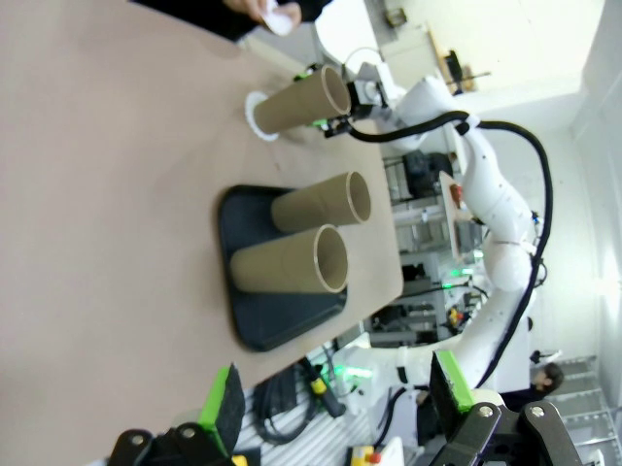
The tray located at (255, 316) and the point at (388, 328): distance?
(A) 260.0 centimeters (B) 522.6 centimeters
(A)
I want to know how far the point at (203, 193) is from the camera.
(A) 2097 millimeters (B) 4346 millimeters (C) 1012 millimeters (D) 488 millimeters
(D)
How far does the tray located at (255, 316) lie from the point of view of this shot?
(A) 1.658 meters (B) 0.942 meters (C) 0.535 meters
(C)
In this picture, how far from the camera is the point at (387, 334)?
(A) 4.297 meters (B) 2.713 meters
(B)
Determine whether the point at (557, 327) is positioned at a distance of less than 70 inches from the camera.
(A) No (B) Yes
(A)
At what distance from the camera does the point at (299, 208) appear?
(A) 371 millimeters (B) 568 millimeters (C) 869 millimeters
(B)
